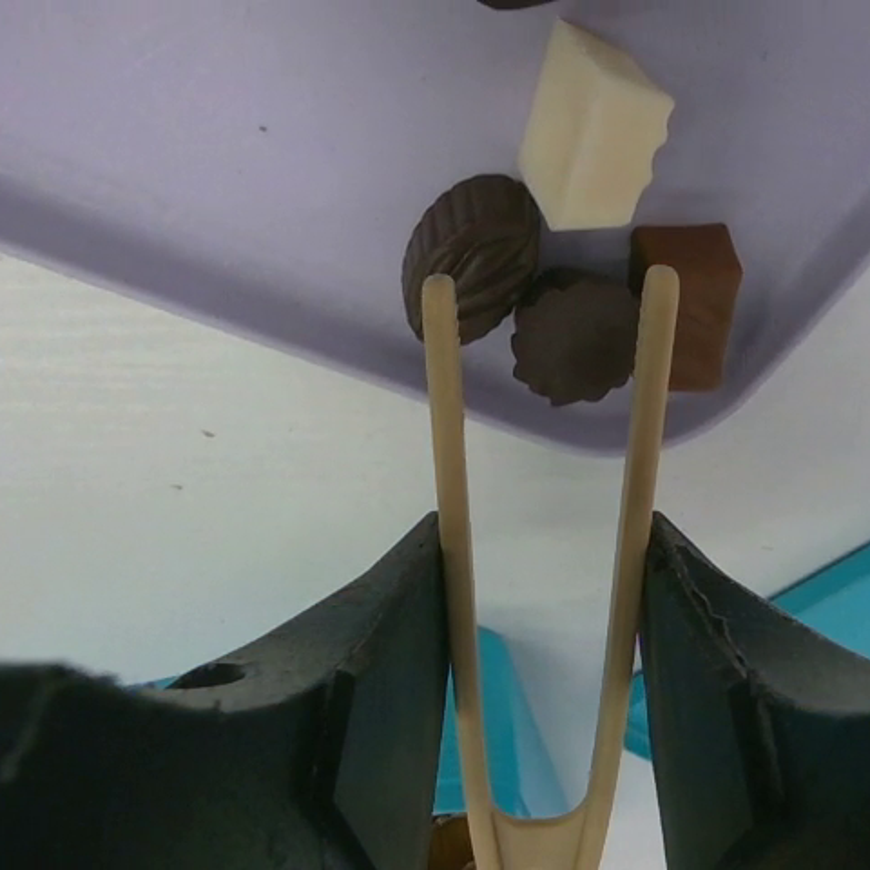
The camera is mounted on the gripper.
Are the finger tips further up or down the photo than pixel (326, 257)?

In the photo, the finger tips appear further down.

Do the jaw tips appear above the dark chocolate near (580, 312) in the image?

No.

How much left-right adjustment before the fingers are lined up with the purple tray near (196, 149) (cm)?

Should be 6.3 centimetres left.

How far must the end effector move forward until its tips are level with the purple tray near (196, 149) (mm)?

48 millimetres.

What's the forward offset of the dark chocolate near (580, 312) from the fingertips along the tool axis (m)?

Close to 0.035 metres.

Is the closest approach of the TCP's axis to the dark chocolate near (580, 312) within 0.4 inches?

No

